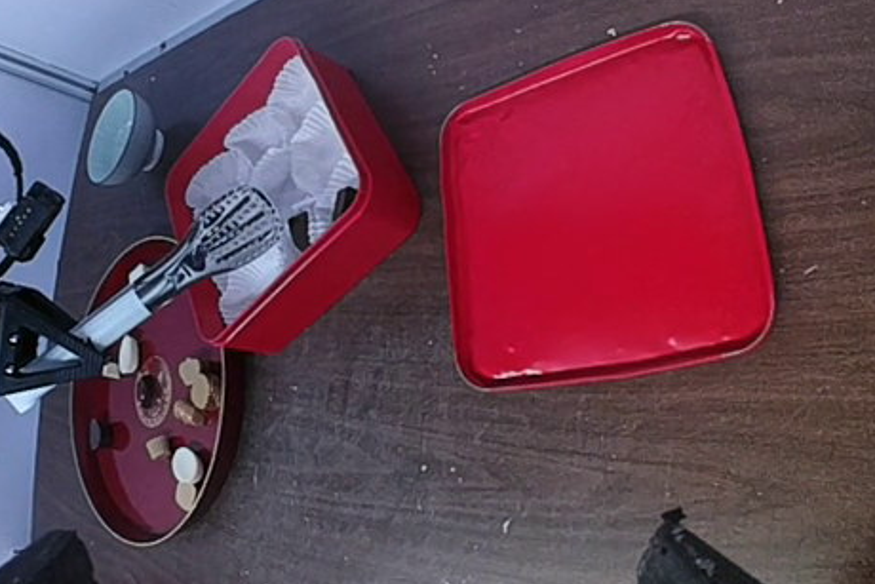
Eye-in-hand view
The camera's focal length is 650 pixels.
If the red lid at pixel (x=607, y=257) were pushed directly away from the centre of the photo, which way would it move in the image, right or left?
right
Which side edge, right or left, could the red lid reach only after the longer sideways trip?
left
